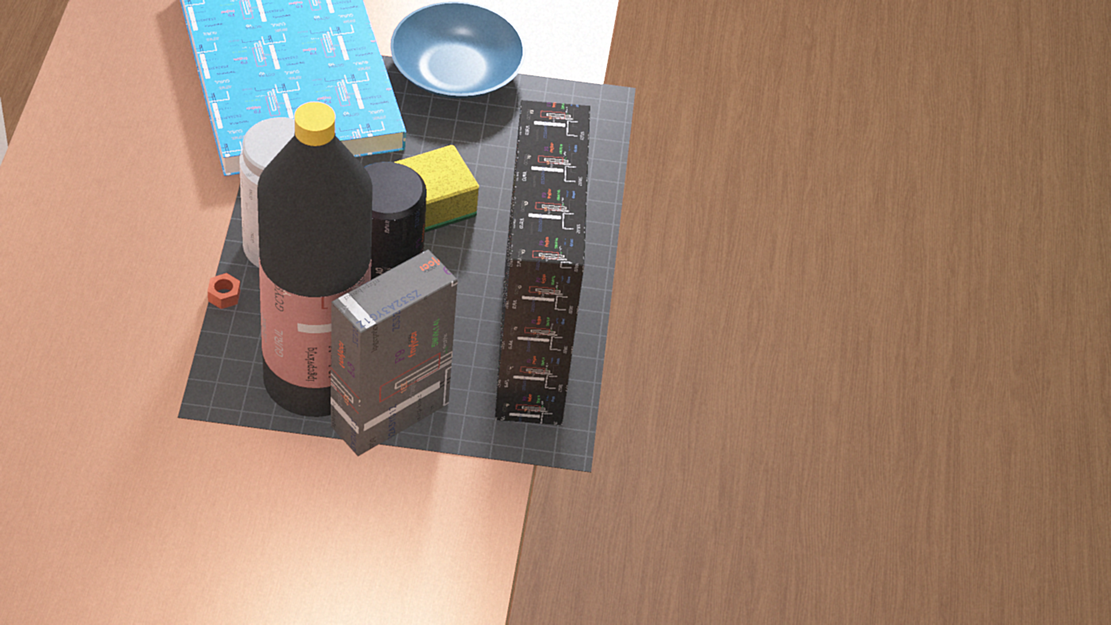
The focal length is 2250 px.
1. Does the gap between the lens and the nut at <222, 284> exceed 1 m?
Yes.
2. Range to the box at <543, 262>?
Around 1.72 m.
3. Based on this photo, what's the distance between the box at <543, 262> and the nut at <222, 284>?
Around 0.35 m.
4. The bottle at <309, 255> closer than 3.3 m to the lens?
Yes.
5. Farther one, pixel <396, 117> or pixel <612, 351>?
Pixel <612, 351>.
